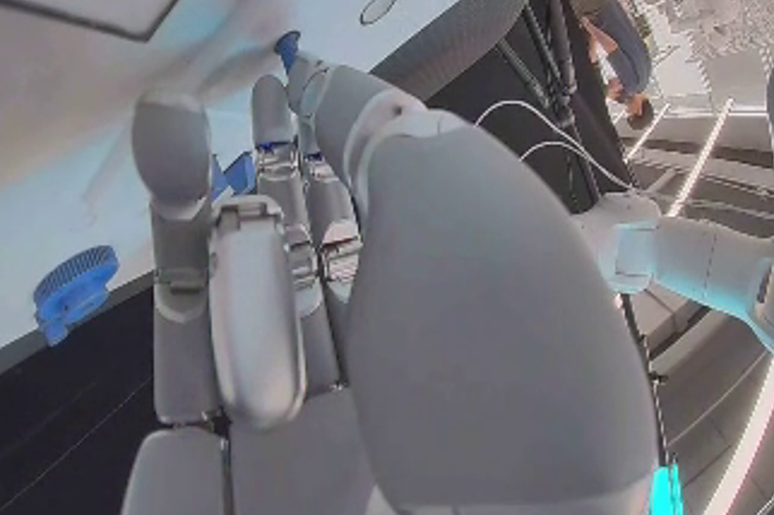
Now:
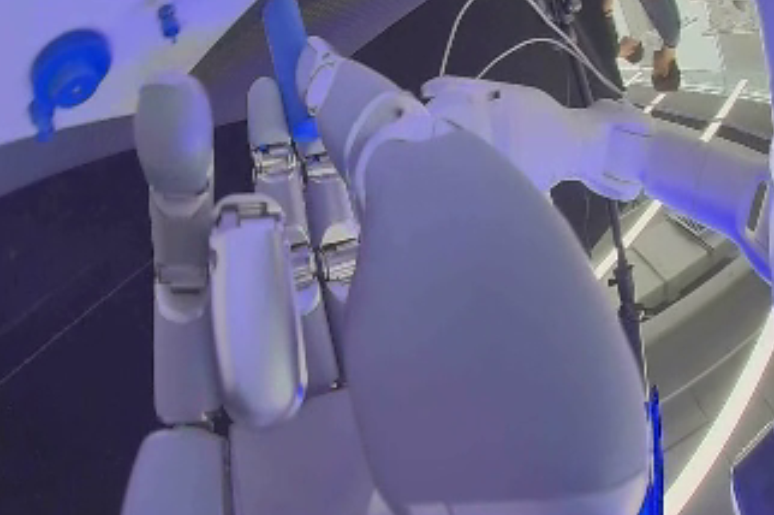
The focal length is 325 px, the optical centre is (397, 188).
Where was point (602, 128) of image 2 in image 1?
[613, 230]
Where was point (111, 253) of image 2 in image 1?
[118, 365]
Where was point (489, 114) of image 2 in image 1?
hidden
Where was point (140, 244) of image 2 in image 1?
[146, 353]
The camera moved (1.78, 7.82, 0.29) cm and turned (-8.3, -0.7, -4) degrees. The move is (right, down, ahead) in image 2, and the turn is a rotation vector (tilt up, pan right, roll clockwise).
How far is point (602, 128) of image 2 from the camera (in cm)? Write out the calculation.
In image 1: (613, 230)
Lens distortion: too large to triangulate
Depth ≈ 39.5 cm
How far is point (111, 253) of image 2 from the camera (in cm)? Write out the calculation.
In image 1: (118, 365)
Lens distortion: too large to triangulate
Depth ≈ 59.3 cm
